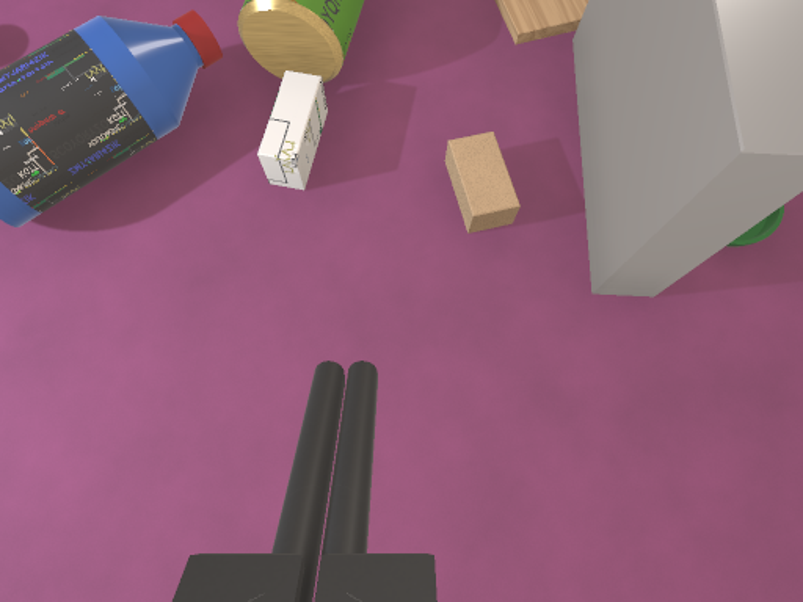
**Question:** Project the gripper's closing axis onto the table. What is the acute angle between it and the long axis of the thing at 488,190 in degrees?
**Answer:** 76°

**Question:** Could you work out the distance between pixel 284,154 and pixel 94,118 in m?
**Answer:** 0.100 m

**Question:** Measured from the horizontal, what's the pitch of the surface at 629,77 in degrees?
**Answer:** 90°

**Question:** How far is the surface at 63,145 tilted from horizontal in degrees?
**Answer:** 63°

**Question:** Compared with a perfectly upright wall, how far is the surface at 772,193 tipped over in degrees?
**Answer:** 0°

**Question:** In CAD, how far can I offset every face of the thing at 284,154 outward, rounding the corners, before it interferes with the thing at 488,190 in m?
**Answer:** 0.082 m

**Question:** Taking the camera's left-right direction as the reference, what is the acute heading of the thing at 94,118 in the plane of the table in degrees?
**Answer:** 41°

